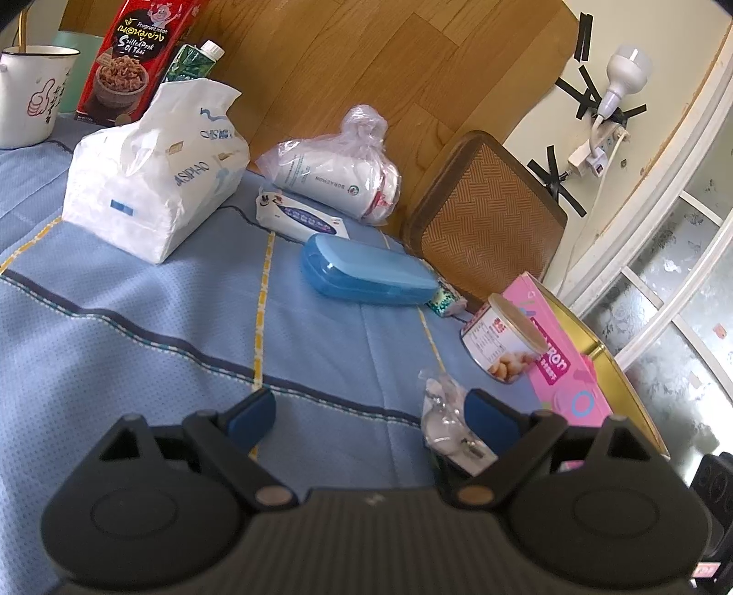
measured depth of the point at (184, 507): 4.8 cm
camera range to the point at (110, 157): 12.6 cm
depth at the point at (516, 320): 32.3 cm
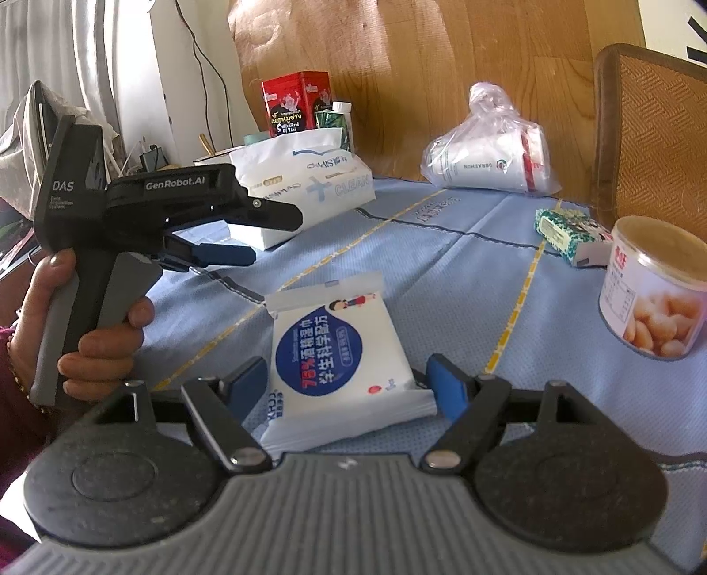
measured depth of the point at (313, 467): 5.5 cm
camera range to the point at (313, 76): 40.3 cm
depth at the point at (320, 515): 4.4 cm
